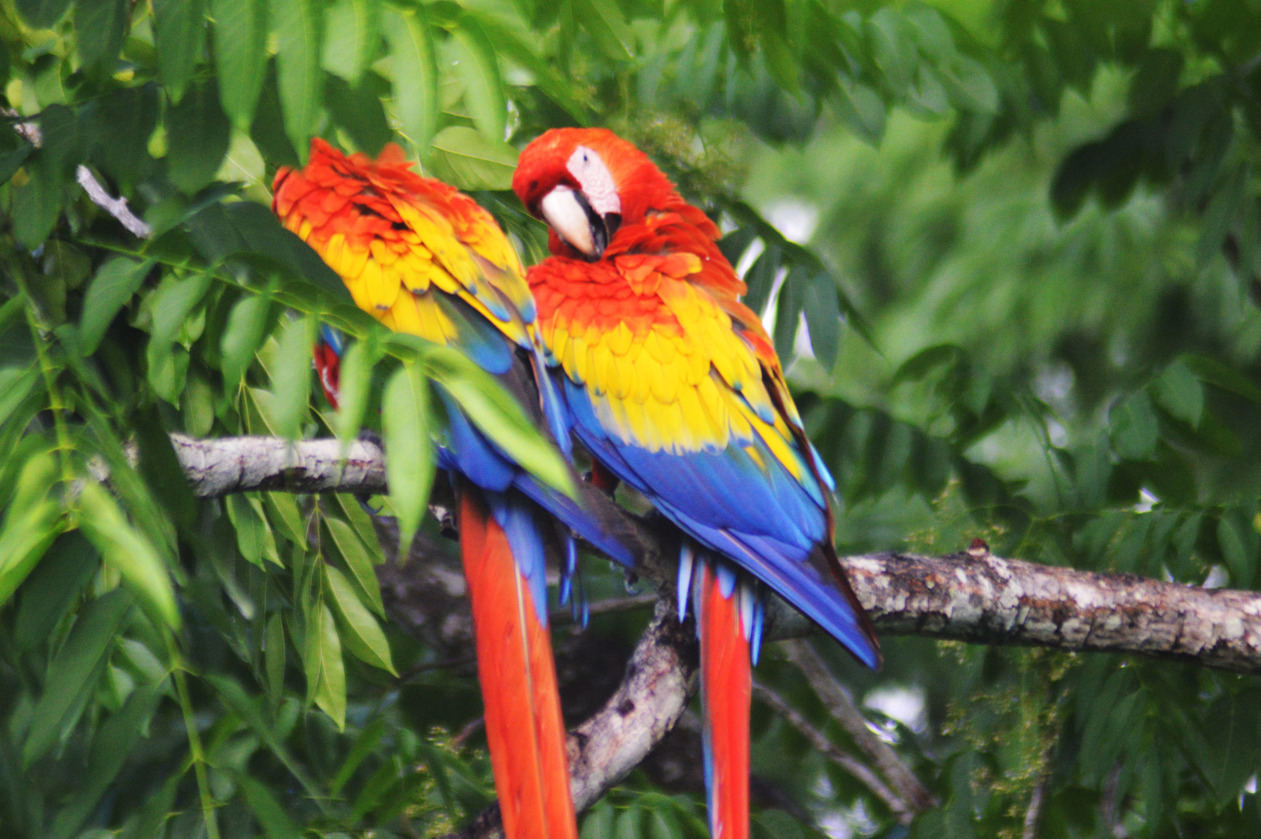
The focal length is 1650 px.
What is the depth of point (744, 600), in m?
1.203
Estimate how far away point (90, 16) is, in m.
0.975
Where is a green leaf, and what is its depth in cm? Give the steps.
Pixel: (406, 447)
Opposite edges: (406, 364), (409, 542)
Size in pixels = sqrt((409 - 406)^2 + (542 - 364)^2) = 178 px
True size ≈ 9.5 cm
Depth = focal length * true size / size in pixels = 1650 * 9.5 / 178 = 88.1 cm
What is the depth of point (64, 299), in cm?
118.6
